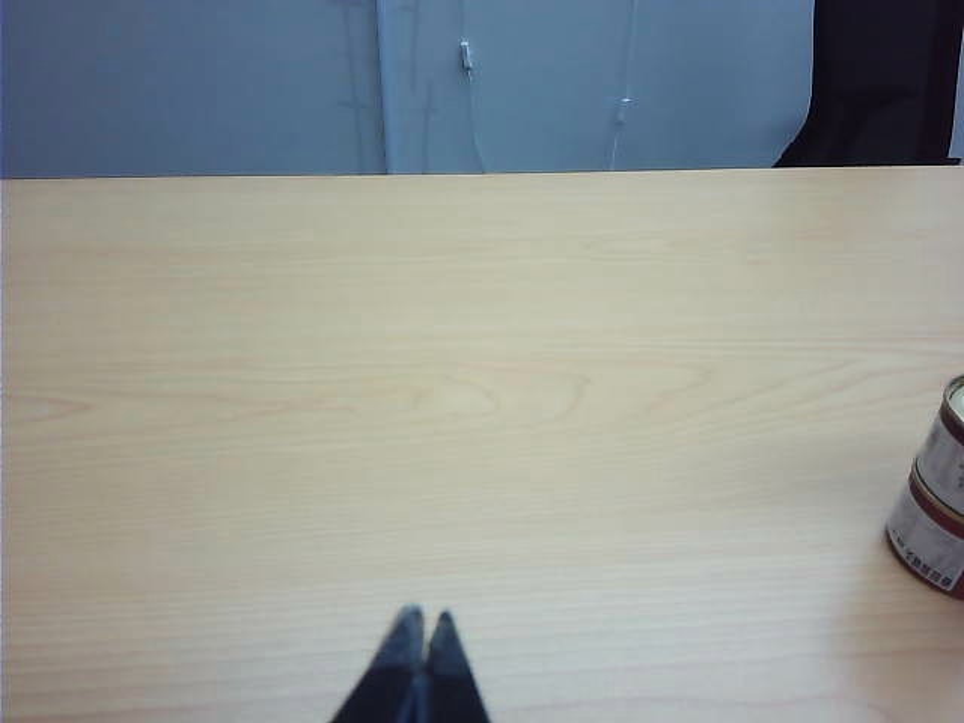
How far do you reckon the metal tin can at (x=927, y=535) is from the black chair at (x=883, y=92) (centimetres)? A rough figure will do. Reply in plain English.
The vector from the metal tin can at (x=927, y=535) to the black chair at (x=883, y=92) has a length of 144 centimetres.
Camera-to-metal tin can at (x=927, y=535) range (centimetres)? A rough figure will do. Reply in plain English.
The camera's distance to the metal tin can at (x=927, y=535) comes out to 27 centimetres.
